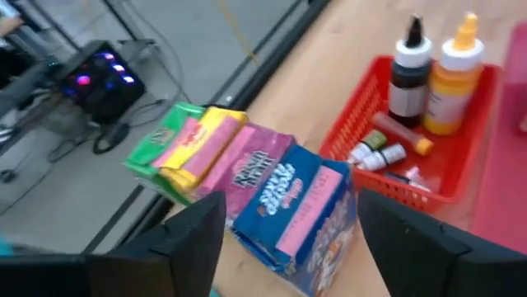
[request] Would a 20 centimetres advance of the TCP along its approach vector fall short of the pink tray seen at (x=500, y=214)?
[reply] no
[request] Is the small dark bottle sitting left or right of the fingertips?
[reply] right
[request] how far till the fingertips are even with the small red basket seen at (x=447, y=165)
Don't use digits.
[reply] fourteen centimetres
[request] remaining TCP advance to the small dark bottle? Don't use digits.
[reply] fifteen centimetres
